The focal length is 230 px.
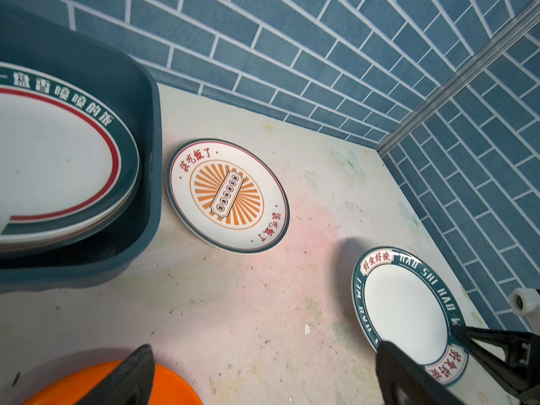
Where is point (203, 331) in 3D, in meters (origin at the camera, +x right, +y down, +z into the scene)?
(-0.067, 0.121, 0.217)

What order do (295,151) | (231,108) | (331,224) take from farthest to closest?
(295,151), (231,108), (331,224)

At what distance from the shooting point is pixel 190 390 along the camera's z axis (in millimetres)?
170

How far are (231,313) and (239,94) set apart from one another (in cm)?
40.7

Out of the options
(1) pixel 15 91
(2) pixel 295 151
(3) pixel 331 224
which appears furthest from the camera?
(2) pixel 295 151

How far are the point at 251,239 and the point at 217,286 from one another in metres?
0.075

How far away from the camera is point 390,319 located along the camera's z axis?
329 mm

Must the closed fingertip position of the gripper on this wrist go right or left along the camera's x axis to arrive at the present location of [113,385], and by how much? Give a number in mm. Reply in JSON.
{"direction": "left", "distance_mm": 45}

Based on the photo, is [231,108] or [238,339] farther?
[231,108]

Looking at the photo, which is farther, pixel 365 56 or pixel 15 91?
pixel 365 56

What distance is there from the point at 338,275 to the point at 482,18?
643 mm

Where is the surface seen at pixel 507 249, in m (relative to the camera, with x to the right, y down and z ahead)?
(0.593, 0.110, 0.575)

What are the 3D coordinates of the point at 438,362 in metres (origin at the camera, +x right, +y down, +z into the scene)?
(0.224, 0.199, 0.291)

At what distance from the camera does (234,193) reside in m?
0.333

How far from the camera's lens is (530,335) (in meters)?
0.276

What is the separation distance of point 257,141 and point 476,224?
63.5 centimetres

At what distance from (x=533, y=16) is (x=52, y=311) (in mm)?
989

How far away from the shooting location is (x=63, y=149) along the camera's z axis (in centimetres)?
21.9

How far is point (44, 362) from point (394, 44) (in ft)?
2.328

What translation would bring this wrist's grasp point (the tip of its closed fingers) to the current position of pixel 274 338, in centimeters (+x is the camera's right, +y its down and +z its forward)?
(0.8, 8.8, 16.0)

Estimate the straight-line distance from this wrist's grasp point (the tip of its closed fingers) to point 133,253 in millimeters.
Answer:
116

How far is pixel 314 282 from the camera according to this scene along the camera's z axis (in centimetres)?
32.6

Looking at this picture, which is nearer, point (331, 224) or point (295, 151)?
point (331, 224)

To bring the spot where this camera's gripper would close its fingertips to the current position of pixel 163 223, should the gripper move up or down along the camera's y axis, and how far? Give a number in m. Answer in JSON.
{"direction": "up", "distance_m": 0.035}

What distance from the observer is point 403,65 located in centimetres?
58.2

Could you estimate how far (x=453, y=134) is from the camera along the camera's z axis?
0.687m

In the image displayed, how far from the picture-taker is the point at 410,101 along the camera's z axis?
699mm
